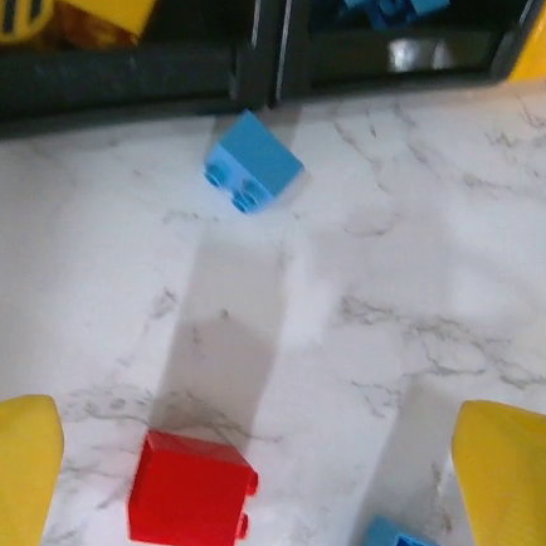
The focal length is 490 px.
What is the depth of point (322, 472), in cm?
22.1
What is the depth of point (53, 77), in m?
0.16
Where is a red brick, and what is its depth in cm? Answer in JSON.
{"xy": [189, 491], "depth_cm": 17.4}
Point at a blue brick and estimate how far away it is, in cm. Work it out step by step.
Position in the image: (252, 164)
Edges: (221, 137), (280, 196)
Apparent size = √((280 − 221)² + (196 − 137)²) = 83 px
Real size ≈ 3.2 cm
Distance = focal length × real size / apparent size = 490 × 3.2 / 83 = 18.9 cm
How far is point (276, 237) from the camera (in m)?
0.22
